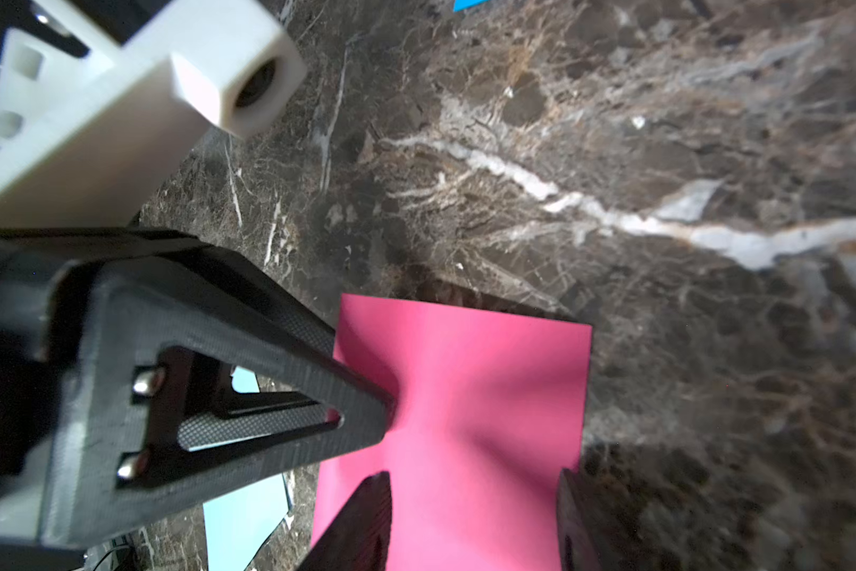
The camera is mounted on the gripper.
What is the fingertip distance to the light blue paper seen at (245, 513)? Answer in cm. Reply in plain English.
Measured from the fingertips, the light blue paper seen at (245, 513) is 20.2 cm away.
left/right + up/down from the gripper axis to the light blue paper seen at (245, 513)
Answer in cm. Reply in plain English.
In the gripper's own frame, pointing the fingers straight at the light blue paper seen at (245, 513) calls for a shift of 13.8 cm to the left and 12.7 cm down.
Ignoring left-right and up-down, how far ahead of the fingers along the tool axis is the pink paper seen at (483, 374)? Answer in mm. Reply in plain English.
For the fingertips to be even with the pink paper seen at (483, 374), the arm must advance 28 mm.
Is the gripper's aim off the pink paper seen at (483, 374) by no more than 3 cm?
Yes.
